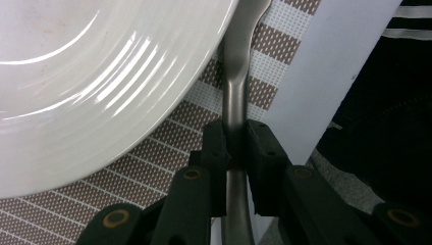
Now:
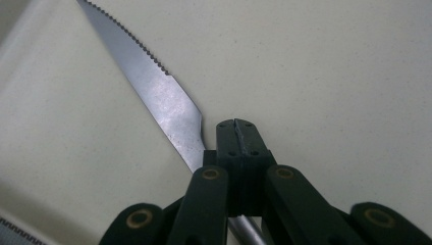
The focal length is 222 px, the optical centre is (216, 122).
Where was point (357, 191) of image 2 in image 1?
out of view
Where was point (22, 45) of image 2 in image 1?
out of view
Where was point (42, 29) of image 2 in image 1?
out of view
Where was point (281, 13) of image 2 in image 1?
out of view
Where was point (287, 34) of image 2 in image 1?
out of view
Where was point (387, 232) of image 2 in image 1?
on the gripper
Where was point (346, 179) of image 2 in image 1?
out of view
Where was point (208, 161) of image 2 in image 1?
on the gripper
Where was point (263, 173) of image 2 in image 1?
on the gripper
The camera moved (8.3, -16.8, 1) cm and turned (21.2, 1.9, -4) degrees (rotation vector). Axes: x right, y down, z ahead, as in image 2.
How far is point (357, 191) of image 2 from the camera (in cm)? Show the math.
Match in image 1: out of view, so can't triangulate
Depth ≈ 11.1 cm
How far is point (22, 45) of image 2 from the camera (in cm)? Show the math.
Match in image 1: out of view, so can't triangulate
Depth ≈ 12.6 cm
